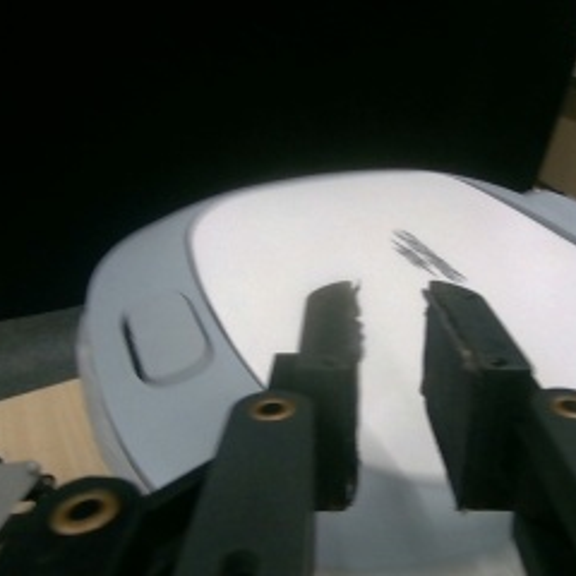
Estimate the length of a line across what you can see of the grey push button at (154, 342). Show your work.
Actual size ≈ 2.1 cm
Edge pixels: (130, 354), (198, 323)
Size in pixels = √((198 − 130)² + (354 − 323)²) = 75 px
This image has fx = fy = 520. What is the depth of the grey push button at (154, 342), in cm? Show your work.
Distance from the camera = focal length × actual size / size in pixels = 520 × 2.1 / 75 = 14.6 cm
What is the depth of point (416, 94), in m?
1.156
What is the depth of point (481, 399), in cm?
7.5
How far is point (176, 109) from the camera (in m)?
1.029
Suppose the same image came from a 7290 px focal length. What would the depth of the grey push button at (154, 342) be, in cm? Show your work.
Distance from the camera = focal length × actual size / size in pixels = 7290 × 2.1 / 75 = 204.1 cm
